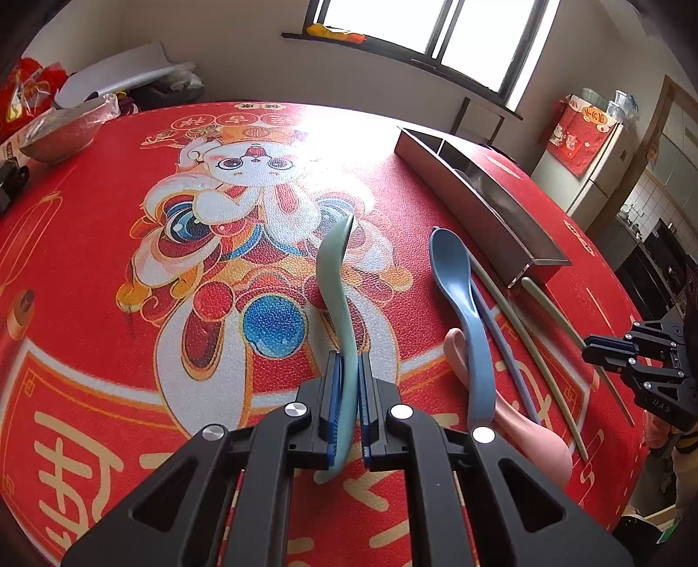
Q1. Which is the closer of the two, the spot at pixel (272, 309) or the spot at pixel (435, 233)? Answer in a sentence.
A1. The spot at pixel (272, 309) is nearer the lens.

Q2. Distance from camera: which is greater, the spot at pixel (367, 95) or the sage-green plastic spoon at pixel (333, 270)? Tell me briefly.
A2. Farther: the spot at pixel (367, 95)

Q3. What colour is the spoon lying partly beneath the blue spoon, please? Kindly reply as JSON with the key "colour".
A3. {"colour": "pink"}

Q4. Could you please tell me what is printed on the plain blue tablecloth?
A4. The tablecloth is red, not plain blue.

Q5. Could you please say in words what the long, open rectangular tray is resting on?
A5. On the table.

